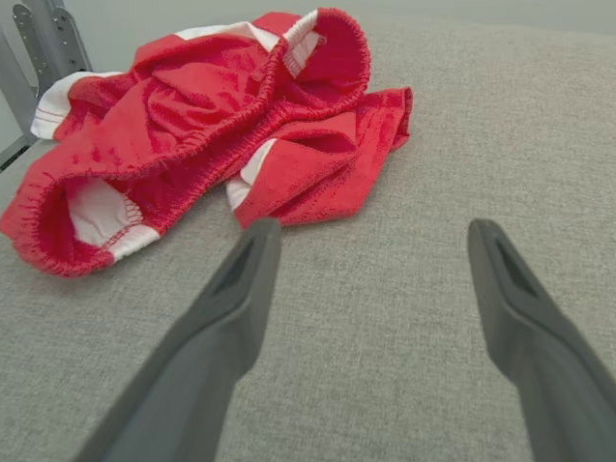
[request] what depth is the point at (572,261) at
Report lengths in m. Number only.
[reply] 0.194
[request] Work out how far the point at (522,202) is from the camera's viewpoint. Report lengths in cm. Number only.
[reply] 21.9
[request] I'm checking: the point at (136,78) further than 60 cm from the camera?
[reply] no
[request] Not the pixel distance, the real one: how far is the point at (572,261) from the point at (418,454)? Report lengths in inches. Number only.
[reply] 4.2
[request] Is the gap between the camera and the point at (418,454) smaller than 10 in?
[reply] yes
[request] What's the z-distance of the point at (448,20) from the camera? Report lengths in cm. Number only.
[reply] 40.2
